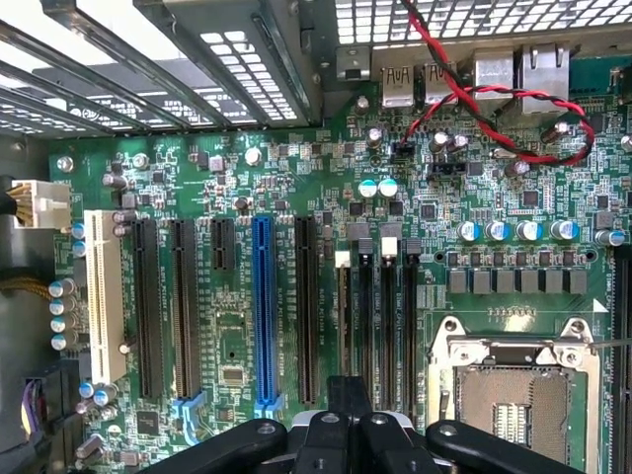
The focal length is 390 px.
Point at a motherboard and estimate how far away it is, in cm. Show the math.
Pixel: (249, 266)
Edge pixels: (56, 266), (615, 266)
Span in pixels = 615 - 56 = 559 px
Real span ≈ 27.6 cm
Distance = focal length * real span / span in pixels = 390 * 27.6 / 559 = 19.3 cm
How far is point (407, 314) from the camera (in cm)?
18.1
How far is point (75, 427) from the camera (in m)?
0.20
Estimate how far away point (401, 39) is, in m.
0.14
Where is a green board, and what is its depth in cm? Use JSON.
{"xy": [308, 173], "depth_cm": 18.8}
